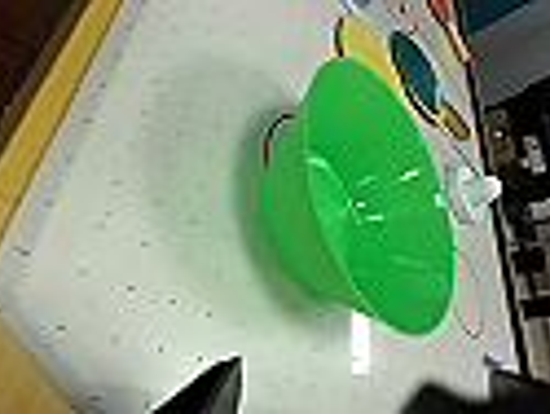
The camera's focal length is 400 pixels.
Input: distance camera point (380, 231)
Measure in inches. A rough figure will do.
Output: 14
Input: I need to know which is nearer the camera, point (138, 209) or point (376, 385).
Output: point (138, 209)
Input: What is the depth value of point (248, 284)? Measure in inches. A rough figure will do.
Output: 11
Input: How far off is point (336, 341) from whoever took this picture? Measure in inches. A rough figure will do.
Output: 13
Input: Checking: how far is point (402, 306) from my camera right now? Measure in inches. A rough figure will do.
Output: 12
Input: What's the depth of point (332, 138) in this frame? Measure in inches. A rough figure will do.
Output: 14
